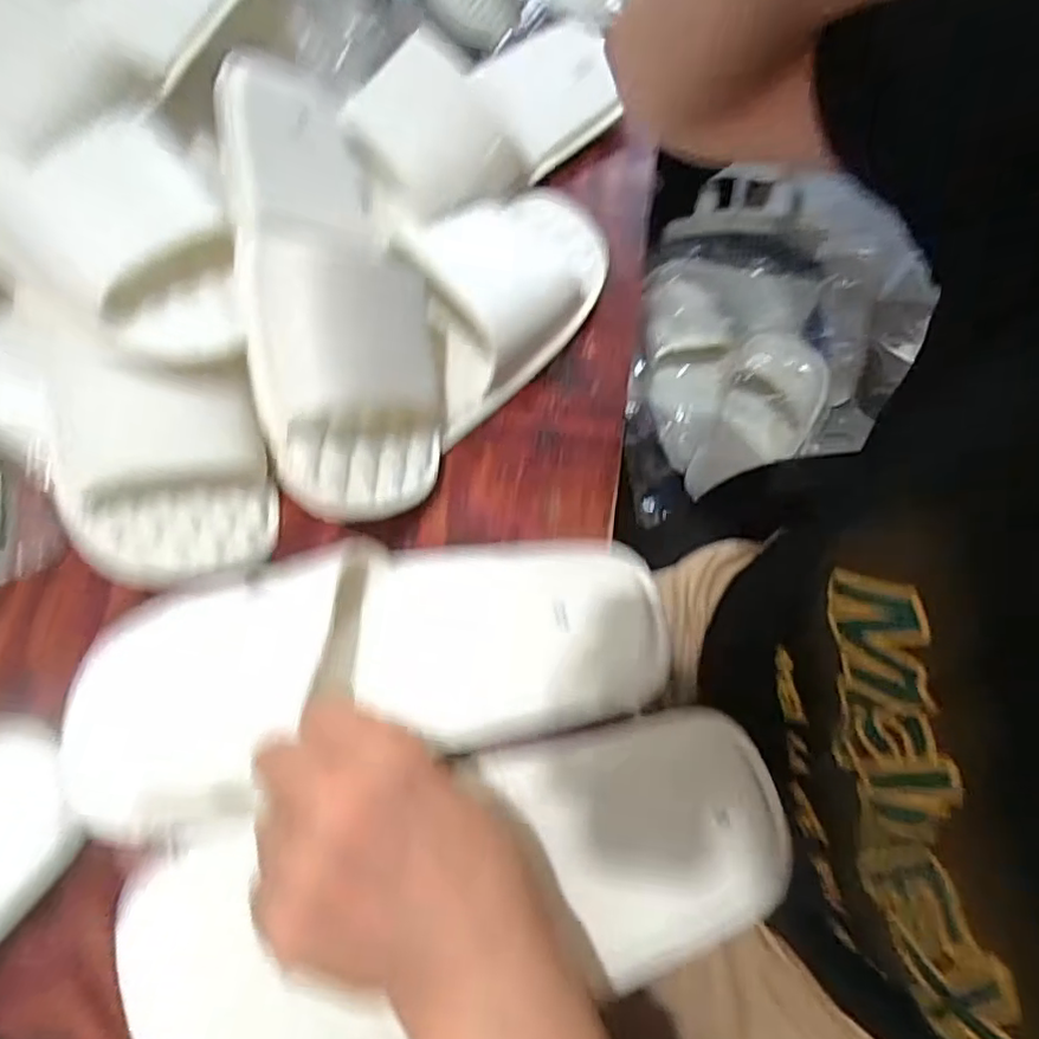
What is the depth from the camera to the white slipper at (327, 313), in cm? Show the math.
Edges: (291, 64), (366, 521)
Real size across the view ~ 22.6 cm
Size in the image = sqrt((366 - 291)**2 + (521 - 64)**2) = 463 px
Focal length ~ 680 px
Depth = focal length * real size / size in the image = 680 * 22.6 / 463 = 33.2 cm
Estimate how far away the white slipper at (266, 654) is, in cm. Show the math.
Edges: (61, 747), (655, 589)
Real size across the view ~ 27.9 cm
Size in the image = sqrt((655 - 61)**2 + (747 - 589)**2) = 615 px
Depth = focal length * real size / size in the image = 680 * 27.9 / 615 = 30.8 cm
